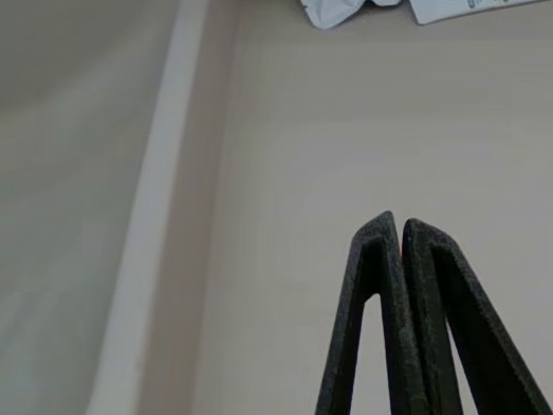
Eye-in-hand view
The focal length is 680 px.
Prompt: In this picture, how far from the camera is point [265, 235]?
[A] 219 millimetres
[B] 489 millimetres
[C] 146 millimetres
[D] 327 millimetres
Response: [D] 327 millimetres

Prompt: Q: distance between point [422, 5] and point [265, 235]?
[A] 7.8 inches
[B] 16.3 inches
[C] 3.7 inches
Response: [A] 7.8 inches

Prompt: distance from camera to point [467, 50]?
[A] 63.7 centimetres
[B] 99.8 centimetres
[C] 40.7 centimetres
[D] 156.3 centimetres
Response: [C] 40.7 centimetres

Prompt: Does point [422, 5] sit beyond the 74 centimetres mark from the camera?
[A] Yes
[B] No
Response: [B] No

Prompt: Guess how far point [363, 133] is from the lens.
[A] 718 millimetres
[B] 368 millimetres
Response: [B] 368 millimetres

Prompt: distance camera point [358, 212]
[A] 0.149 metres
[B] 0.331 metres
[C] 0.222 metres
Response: [B] 0.331 metres

